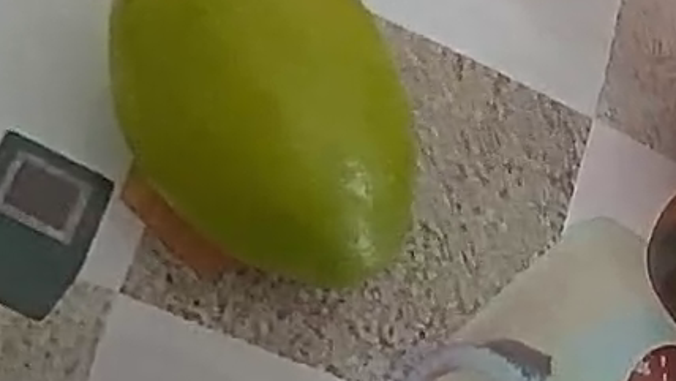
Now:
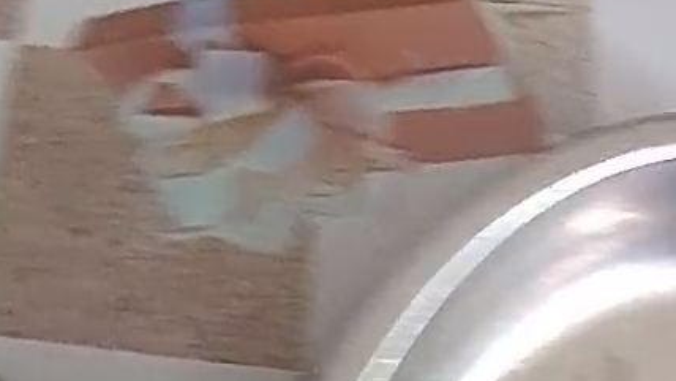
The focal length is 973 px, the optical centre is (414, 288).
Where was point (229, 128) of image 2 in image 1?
out of view
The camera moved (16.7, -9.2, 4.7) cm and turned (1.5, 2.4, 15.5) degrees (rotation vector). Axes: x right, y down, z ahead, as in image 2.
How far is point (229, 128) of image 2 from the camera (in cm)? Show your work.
Match in image 1: out of view, so can't triangulate
Depth by eye: about 19.7 cm
